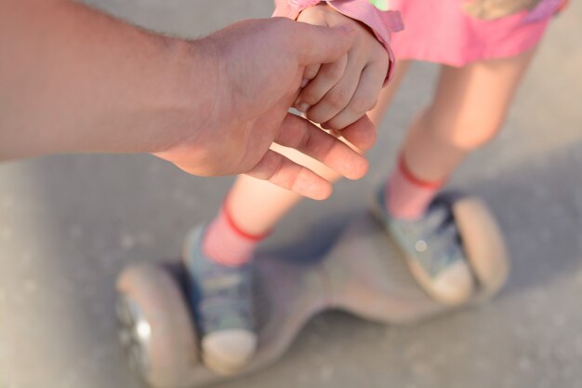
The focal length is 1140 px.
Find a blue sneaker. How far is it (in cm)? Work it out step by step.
Position in the image: (221, 308)
Endpoints: (199, 226), (236, 371)
Apparent size = sqrt((236 - 199)**2 + (371 - 226)**2) = 150 px
Real size ~ 15.0 cm
Depth = focal length * real size / apparent size = 1140 * 15.0 / 150 = 114.0 cm
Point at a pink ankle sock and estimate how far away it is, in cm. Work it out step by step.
Position in the image: (408, 193)
Endpoints: (400, 158), (417, 218)
Apparent size = sqrt((417 - 400)**2 + (218 - 158)**2) = 62 px
Real size ~ 6.5 cm
Depth = focal length * real size / apparent size = 1140 * 6.5 / 62 = 119.5 cm
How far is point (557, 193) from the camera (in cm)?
135.8
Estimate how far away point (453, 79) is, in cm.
107.1
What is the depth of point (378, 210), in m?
1.246
